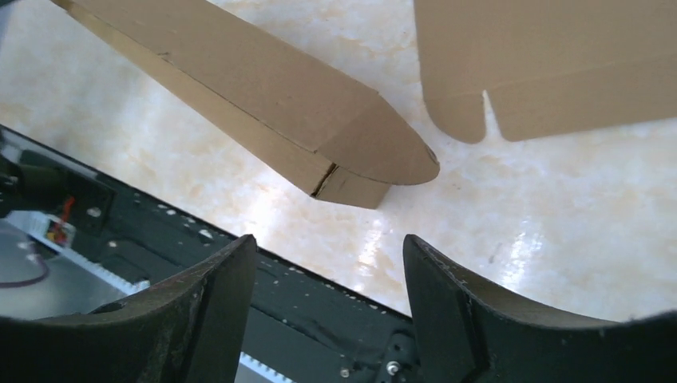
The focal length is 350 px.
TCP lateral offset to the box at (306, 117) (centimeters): 1.2 left
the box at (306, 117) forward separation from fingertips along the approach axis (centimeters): 6.0
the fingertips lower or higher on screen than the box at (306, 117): lower
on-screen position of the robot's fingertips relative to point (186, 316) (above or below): above
